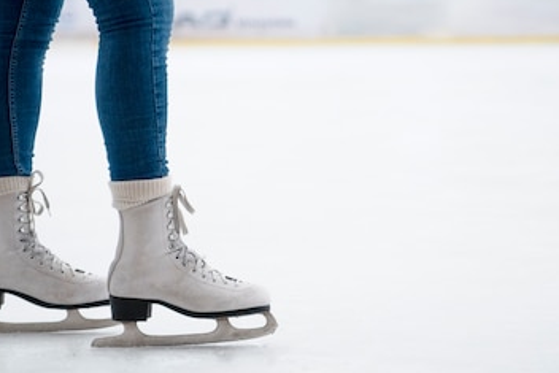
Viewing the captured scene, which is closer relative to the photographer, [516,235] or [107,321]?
[107,321]

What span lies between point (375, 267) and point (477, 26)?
1144cm

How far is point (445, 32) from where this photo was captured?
45.3 feet

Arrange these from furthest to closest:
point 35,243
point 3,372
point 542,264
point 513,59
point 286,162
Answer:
point 513,59 > point 286,162 > point 542,264 > point 35,243 > point 3,372

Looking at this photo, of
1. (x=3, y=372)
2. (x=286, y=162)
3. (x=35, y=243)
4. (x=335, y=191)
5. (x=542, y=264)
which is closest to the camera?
(x=3, y=372)

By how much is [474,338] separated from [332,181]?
6.52ft

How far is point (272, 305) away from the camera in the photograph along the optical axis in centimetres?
219

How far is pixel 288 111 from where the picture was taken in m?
6.35

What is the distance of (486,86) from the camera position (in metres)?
7.60

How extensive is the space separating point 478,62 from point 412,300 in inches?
311

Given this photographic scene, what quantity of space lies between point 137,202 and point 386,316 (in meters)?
0.46

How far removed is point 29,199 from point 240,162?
2414 mm

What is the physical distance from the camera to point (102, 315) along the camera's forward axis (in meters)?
2.14

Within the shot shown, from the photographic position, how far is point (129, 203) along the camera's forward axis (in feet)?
6.03

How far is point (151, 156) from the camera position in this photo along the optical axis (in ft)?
5.97

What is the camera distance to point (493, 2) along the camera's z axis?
13.6m

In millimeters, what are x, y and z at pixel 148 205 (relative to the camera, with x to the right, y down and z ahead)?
(-171, 25, 1837)

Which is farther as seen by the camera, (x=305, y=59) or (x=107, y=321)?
(x=305, y=59)

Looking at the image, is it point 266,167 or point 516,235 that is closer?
point 516,235

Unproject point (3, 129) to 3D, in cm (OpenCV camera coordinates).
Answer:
(-39, -8, 200)

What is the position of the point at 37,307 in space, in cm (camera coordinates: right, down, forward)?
(-38, 19, 222)

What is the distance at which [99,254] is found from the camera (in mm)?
2758

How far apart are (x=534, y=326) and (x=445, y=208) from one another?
1.34 m
